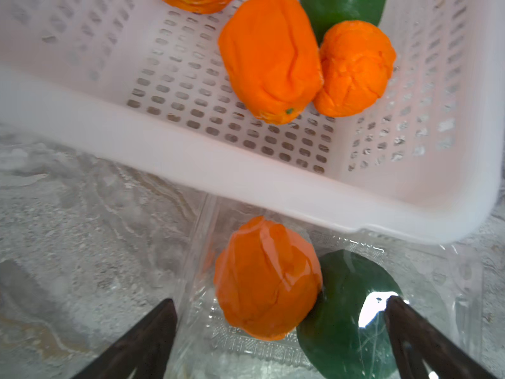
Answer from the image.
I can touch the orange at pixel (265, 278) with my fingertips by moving 0.008 m to the left, 0.000 m up and 0.014 m forward.
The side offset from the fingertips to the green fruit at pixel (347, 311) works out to 0.034 m to the right.
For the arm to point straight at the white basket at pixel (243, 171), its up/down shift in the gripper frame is 0.059 m up.
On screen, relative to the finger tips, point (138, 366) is lower.
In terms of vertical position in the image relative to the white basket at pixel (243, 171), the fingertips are further down.
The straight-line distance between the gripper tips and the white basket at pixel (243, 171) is 0.061 m.
